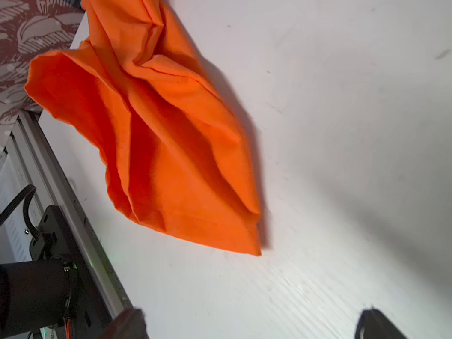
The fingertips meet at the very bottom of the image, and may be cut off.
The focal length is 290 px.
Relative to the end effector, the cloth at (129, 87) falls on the left.
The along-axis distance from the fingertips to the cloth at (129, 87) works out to 185 millimetres.
